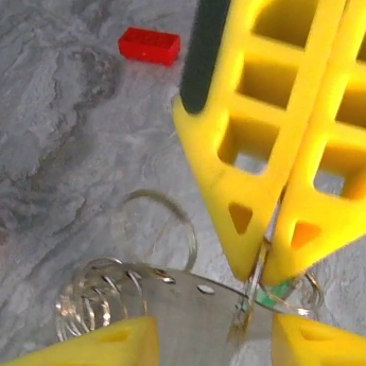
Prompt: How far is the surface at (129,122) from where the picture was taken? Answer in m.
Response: approximately 0.415 metres

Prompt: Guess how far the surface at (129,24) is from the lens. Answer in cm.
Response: approximately 53.5 centimetres

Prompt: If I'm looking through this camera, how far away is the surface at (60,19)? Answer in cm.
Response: approximately 55.5 centimetres

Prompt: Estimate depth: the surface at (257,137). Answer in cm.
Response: approximately 8.4 centimetres

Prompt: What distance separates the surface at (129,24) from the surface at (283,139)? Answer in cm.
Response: approximately 50.6 centimetres

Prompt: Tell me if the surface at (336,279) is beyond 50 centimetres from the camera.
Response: no

